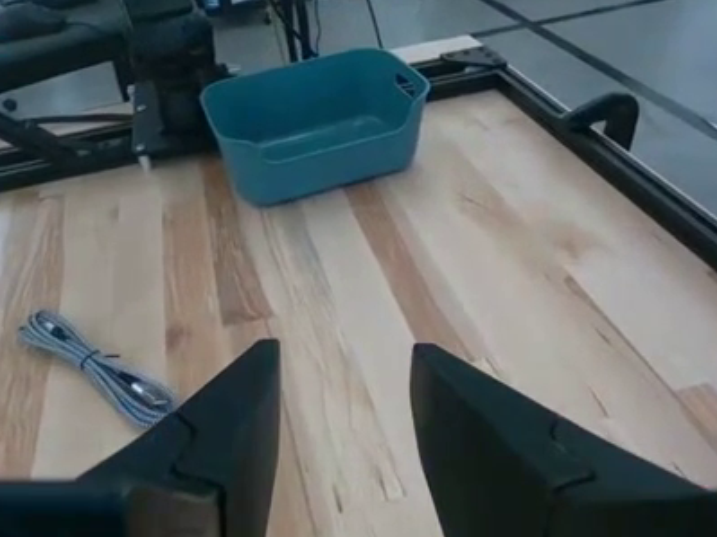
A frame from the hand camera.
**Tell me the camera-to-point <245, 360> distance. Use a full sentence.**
In camera coordinates, point <245, 360> has a depth of 94 millimetres.

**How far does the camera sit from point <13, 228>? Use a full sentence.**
Point <13, 228> appears at a camera distance of 544 millimetres.

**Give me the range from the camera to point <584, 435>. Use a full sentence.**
The z-distance from the camera to point <584, 435> is 73 millimetres.

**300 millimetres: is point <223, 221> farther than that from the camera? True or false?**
True

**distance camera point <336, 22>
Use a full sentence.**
Along the camera's viewing axis, point <336, 22> is 3513 millimetres out.

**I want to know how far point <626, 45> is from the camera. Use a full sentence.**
In this image, the depth of point <626, 45> is roughly 3128 millimetres.

